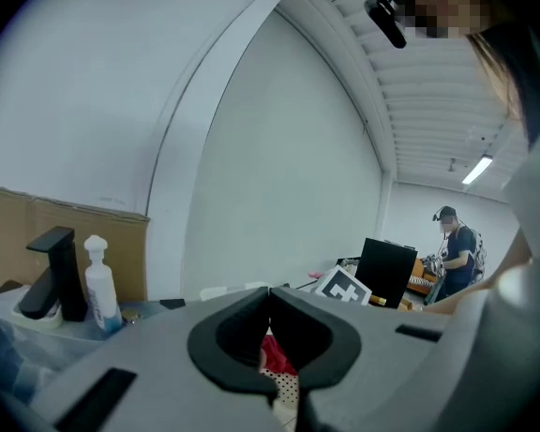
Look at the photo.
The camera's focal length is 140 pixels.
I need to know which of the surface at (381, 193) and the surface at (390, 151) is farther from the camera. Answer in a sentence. Measured from the camera, the farther of the surface at (381, 193) and the surface at (390, 151) is the surface at (381, 193).
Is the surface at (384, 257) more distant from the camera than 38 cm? yes
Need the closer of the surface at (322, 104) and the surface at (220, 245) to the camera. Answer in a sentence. Of the two, the surface at (322, 104) and the surface at (220, 245), the one nearest the camera is the surface at (220, 245).
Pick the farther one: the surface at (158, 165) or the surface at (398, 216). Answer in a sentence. Between the surface at (398, 216) and the surface at (158, 165), the one that lies farther from the camera is the surface at (398, 216).
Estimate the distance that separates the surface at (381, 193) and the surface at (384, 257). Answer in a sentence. The distance from the surface at (381, 193) to the surface at (384, 257) is 301 cm.
